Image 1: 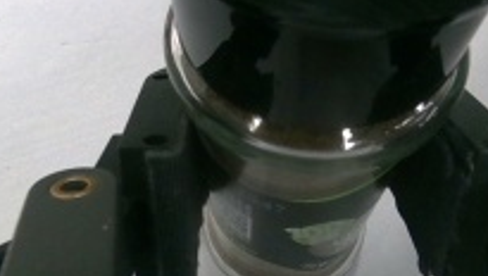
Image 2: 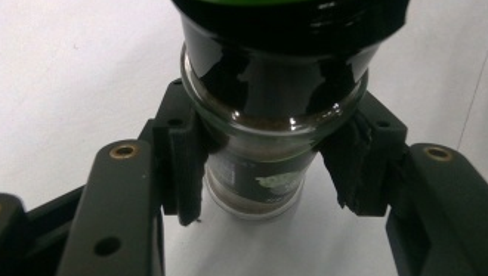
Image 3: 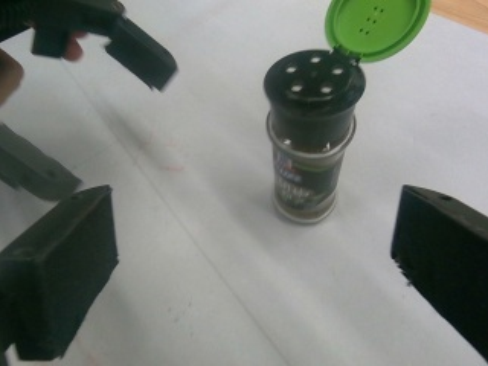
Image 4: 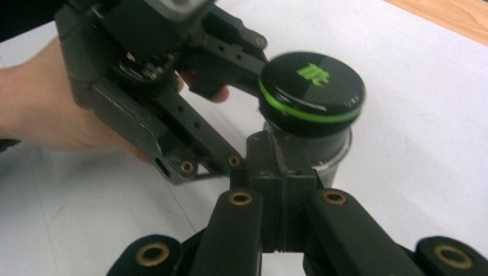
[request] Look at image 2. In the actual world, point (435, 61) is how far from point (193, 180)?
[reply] It's about 16.5 centimeters.
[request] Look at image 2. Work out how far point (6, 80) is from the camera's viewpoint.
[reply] Roughly 16.2 centimeters.
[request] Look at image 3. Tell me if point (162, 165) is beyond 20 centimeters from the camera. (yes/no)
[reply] yes
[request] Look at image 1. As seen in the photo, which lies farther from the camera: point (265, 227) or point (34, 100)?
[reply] Point (34, 100) sits farther back.
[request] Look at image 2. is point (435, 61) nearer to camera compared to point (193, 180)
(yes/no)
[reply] no
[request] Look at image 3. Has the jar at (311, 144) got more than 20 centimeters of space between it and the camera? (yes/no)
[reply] no
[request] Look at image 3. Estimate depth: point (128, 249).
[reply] 22.0 centimeters or so.
